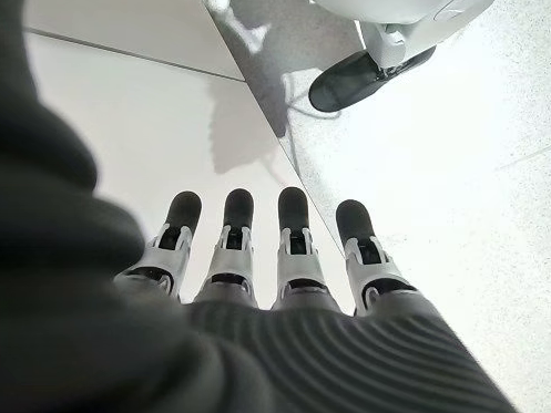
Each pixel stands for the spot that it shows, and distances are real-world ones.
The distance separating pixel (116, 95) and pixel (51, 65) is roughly 4.6 cm.
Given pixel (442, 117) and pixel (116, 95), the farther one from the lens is pixel (442, 117).
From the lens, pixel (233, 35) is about 59.5 cm away.
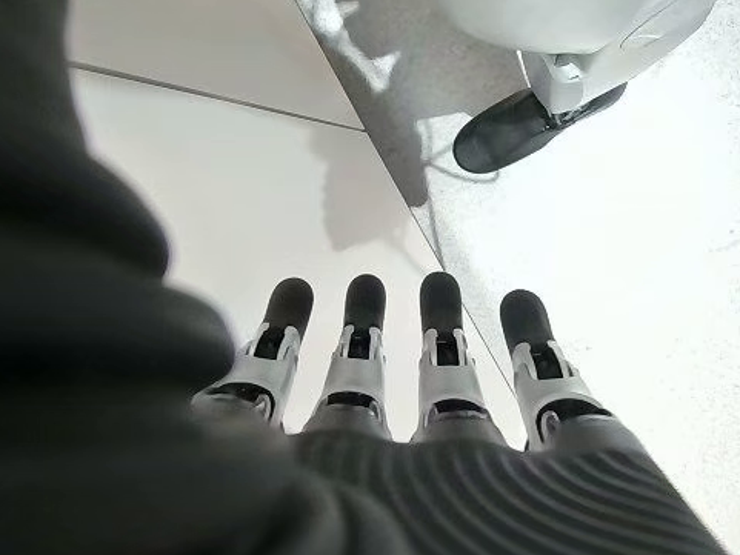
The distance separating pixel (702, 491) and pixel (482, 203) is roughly 47.0 cm.
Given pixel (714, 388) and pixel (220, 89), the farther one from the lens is pixel (714, 388).
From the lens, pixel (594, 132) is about 56.3 cm away.
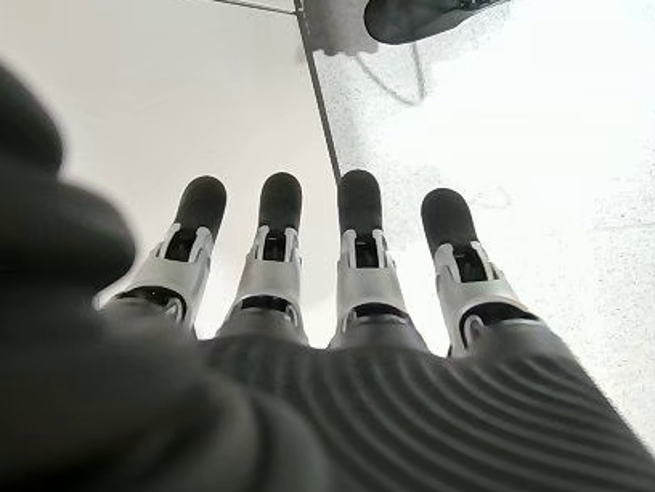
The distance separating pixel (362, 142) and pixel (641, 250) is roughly 33.2 cm.
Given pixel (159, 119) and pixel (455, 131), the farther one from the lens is pixel (455, 131).
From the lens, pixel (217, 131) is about 34.2 cm away.
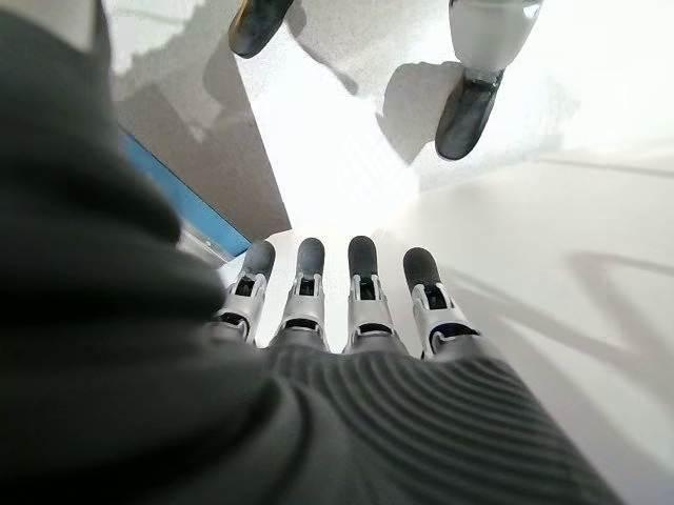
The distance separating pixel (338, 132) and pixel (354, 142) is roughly 3.3 cm.
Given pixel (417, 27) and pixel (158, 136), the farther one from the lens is pixel (158, 136).
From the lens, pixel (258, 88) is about 56.4 cm away.
